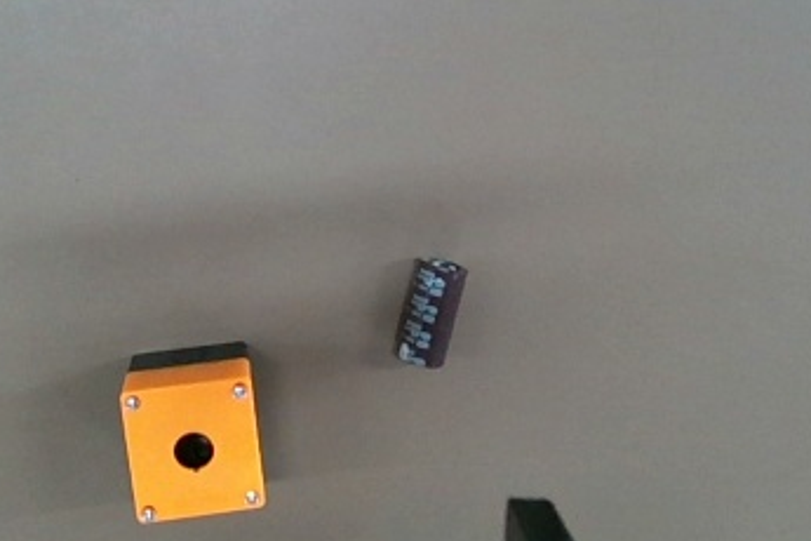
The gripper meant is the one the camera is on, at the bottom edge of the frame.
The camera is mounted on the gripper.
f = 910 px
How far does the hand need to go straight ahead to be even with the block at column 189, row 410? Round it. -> 32 cm
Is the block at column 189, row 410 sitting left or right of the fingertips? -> left
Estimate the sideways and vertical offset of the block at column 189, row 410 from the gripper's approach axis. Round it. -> 5 cm left, 10 cm down
